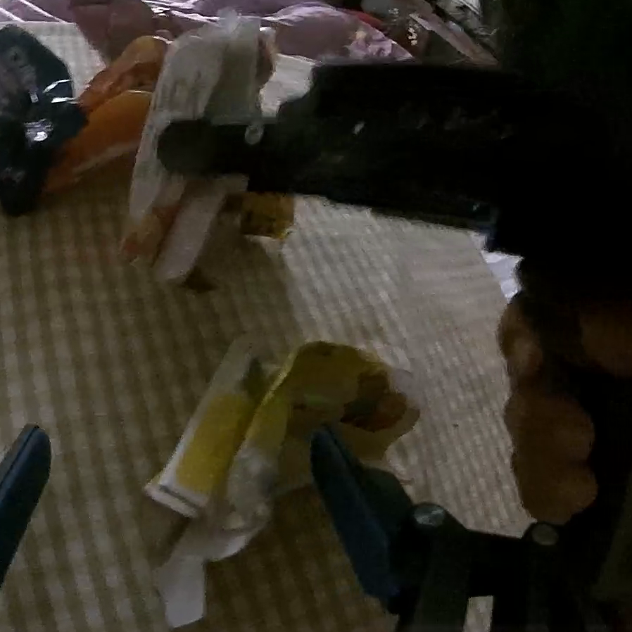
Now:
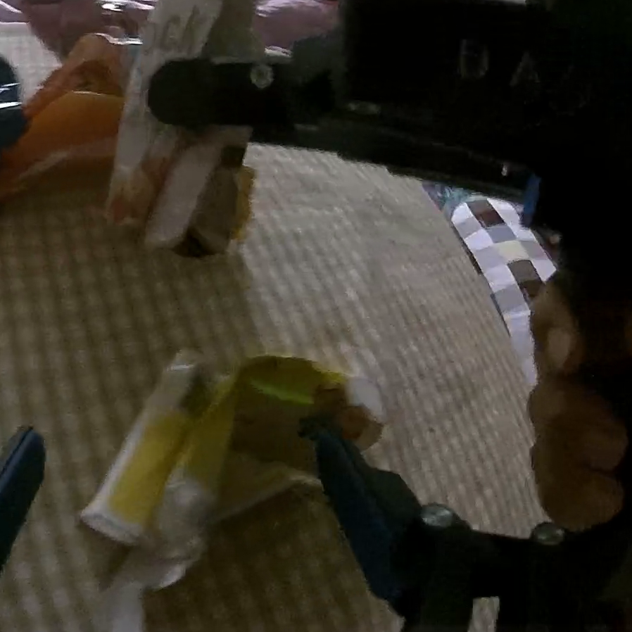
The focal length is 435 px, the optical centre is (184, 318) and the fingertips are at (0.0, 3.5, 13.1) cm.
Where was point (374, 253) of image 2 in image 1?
[403, 257]
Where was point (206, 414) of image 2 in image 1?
[264, 396]
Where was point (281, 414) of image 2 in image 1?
[329, 400]
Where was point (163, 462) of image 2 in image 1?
[226, 438]
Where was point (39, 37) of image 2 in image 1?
[85, 38]
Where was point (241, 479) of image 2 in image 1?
[292, 460]
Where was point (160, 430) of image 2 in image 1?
[222, 409]
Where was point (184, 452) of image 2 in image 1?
[246, 429]
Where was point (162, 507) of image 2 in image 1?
[230, 477]
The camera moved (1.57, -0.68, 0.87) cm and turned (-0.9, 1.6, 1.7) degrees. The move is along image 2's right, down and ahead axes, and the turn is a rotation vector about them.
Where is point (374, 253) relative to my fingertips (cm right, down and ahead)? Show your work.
Match in image 1: (403, 257)
Lens distortion: too large to triangulate
Depth: about 24.8 cm
Right of the camera: about 11.7 cm
Down from the camera: about -4.0 cm
Offset = (right, down, depth) - fingertips = (11.7, -4.0, 24.8) - (0.0, 3.5, 13.1) = (11.7, -7.5, 11.7) cm
Is that point where the fingertips would close? no
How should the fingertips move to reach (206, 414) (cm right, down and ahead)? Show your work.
Match in image 1: (264, 396)
Lens distortion: small
With the camera's turn undone = (264, 396) rotated by (0.9, -1.6, -1.7) degrees = (253, 386)
Disparity in x = 253 - 206 = 47 px
Pixels from centre = 253 - 184 = 69 px
Depth = (focal length * move right - pixels from centre * move ahead) / disparity = (435 * 1.57 - 69 * 0.87) / 47 = (682.95 - 60.03) / 47 = 622.92 / 47 = 13.3 cm
Right of the camera = (x - centre x) * depth / focal length = (206 - 184) * 13.3 / 435 = 0.7 cm
Down from the camera = (y - centre y) * depth / focal length = (414 - 318) * 13.3 / 435 = 2.9 cm
Offset = (right, down, depth) - fingertips = (0.7, 2.9, 13.3) - (0.0, 3.5, 13.1) = (0.7, -0.6, 0.2) cm
Is that point where the fingertips would close? yes
